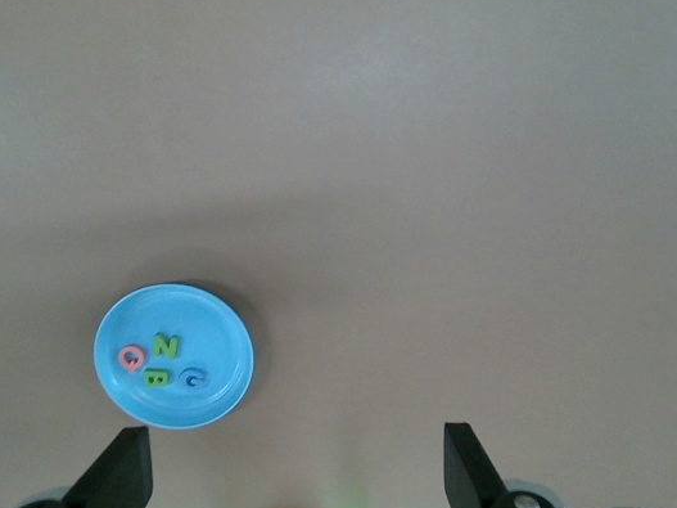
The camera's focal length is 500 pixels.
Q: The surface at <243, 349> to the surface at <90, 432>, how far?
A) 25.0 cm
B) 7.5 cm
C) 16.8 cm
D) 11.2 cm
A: A)
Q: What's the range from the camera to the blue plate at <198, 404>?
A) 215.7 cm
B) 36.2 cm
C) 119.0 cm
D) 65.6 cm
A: D)
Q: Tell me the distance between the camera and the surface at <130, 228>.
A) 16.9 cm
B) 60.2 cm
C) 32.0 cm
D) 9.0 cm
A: B)
